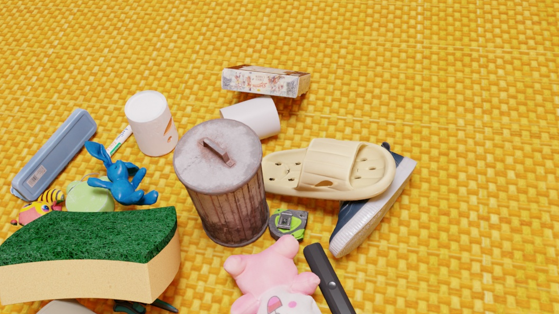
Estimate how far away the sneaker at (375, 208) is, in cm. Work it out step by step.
Edges: (401, 155), (332, 254)
True span parallel to the image plane: about 20.1 cm
Span in pixels = sqrt((401 - 332)^2 + (254 - 155)^2) = 121 px
Focal length: about 490 px
Distance = focal length * true span / span in pixels = 490 * 20.1 / 121 = 81.4 cm
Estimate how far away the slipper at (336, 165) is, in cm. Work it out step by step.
Edges: (261, 163), (395, 175)
True span parallel to the image plane: about 22.1 cm
Span in pixels = sqrt((395 - 261)^2 + (175 - 163)^2) = 135 px
Distance = focal length * true span / span in pixels = 490 * 22.1 / 135 = 80.2 cm
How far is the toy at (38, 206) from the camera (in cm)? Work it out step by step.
Edges: (10, 221), (64, 199)
True span parallel to the image plane: about 10.7 cm
Span in pixels = sqrt((64 - 10)^2 + (221 - 199)^2) = 58 px
Distance = focal length * true span / span in pixels = 490 * 10.7 / 58 = 90.4 cm
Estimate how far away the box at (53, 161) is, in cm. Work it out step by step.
Edges: (90, 115), (17, 197)
True span parallel to the image plane: about 21.6 cm
Span in pixels = sqrt((90 - 17)^2 + (197 - 115)^2) = 110 px
Distance = focal length * true span / span in pixels = 490 * 21.6 / 110 = 96.2 cm
